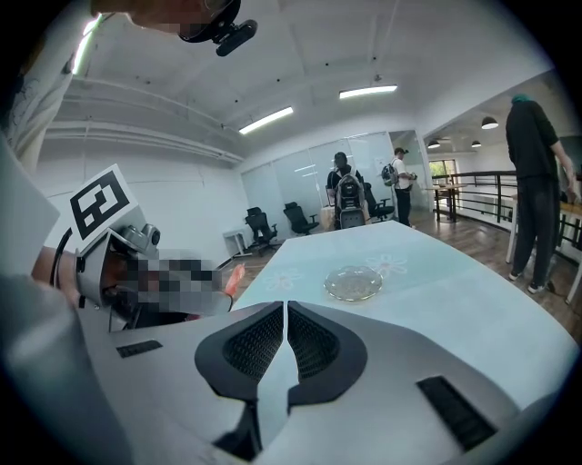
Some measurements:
Depth reading at point column 172, row 165? -> roughly 2.09 meters
Depth reading at point column 310, row 291? -> roughly 0.39 meters
Depth reading at point column 201, row 291? -> roughly 0.11 meters
Depth reading at point column 376, row 155? -> roughly 2.85 meters
Depth reading at point column 241, row 181? -> roughly 3.91 meters
Depth reading at point column 396, row 192? -> roughly 2.28 meters
Find the distance between point column 242, row 167 and the camera. -> roughly 3.75 meters
